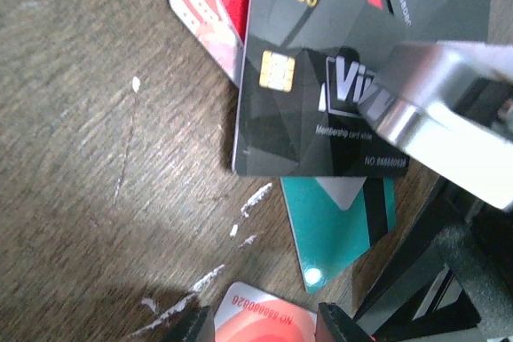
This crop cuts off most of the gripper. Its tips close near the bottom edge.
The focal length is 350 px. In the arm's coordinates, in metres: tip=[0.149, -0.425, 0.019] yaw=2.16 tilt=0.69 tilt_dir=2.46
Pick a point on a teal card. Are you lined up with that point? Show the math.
Teal card: pixel (340, 215)
Going straight down, the gripper lands at: (241, 308)
Gap right in the image ≈ 0.043 m
Gap up in the image ≈ 0.021 m
Image right, in the arm's axes = (cos(yaw), sin(yaw)) = (cos(2.16), sin(2.16)) = (-0.556, 0.831)
Image up, in the arm's axes = (-sin(yaw), cos(yaw)) = (-0.831, -0.556)
Move = gap right × image right + gap up × image up = 0.043 × (-0.556, 0.831) + 0.021 × (-0.831, -0.556) = (-0.041, 0.024) m
Goal = tip + move = (0.149, -0.425) + (-0.041, 0.024) = (0.108, -0.401) m
Distance to move = √((-0.041)² + 0.024²) = 0.048 m
Lined up (within 0.02 m)? 0.048 ≥ 0.02, so no
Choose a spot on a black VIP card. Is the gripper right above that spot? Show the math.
Black VIP card: pixel (319, 39)
Going straight down, the gripper lands at: (241, 308)
Gap right in the image ≈ 0.029 m
Gap up in the image ≈ 0.077 m
Image right, in the arm's axes = (cos(yaw), sin(yaw)) = (cos(2.16), sin(2.16)) = (-0.556, 0.831)
Image up, in the arm's axes = (-sin(yaw), cos(yaw)) = (-0.831, -0.556)
Move = gap right × image right + gap up × image up = 0.029 × (-0.556, 0.831) + 0.077 × (-0.831, -0.556) = (-0.080, -0.019) m
Goal = tip + move = (0.149, -0.425) + (-0.080, -0.019) = (0.069, -0.444) m
Distance to move = √((-0.080)² + (-0.019)²) = 0.082 m
Lined up (within 0.02 m)? 0.082 ≥ 0.02, so no
